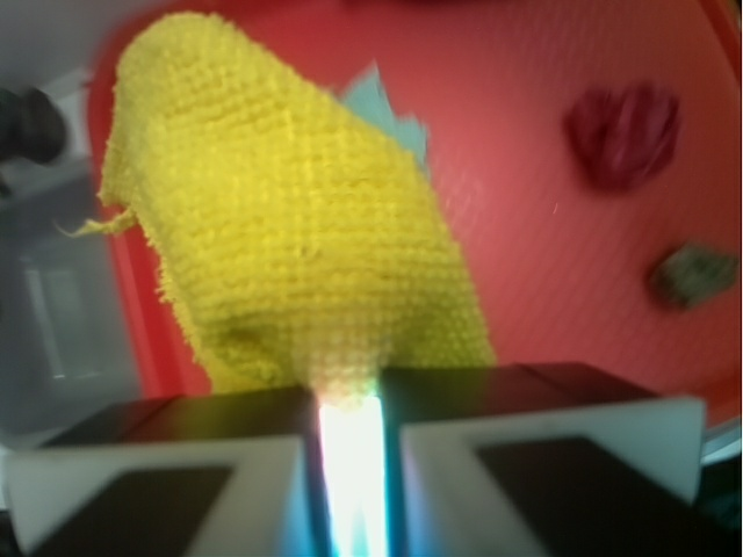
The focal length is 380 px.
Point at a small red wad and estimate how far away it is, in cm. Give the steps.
Position in the image: (625, 134)
Opposite edges: (567, 142), (678, 133)
Size in pixels = sqrt((678 - 567)**2 + (142 - 133)**2) = 111 px
Actual size ~ 5.0 cm
Depth = focal length * actual size / size in pixels = 380 * 5.0 / 111 = 17.1 cm
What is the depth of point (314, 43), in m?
0.205
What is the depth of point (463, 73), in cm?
19.8
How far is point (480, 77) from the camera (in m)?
0.197
